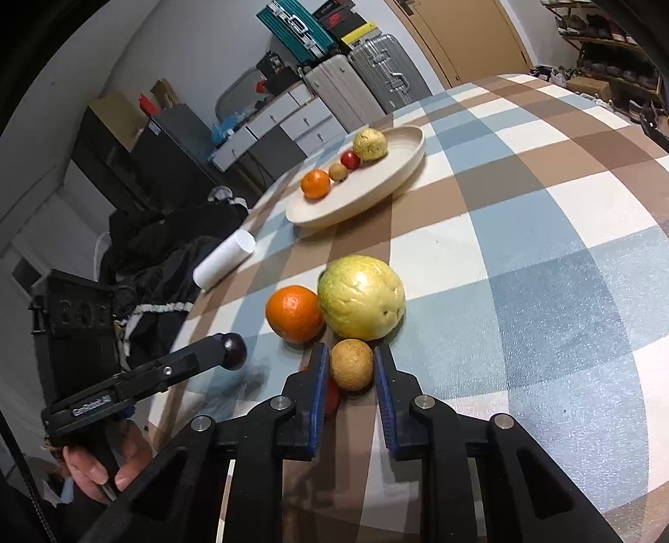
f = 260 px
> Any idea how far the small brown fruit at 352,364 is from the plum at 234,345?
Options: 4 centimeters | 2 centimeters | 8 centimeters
8 centimeters
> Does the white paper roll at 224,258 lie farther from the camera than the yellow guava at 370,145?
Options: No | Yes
Yes
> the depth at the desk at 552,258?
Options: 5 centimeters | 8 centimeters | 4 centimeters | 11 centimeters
11 centimeters
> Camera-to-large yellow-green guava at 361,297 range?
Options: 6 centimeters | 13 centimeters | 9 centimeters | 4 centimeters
13 centimeters
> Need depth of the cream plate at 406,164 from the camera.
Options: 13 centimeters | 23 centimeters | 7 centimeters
23 centimeters
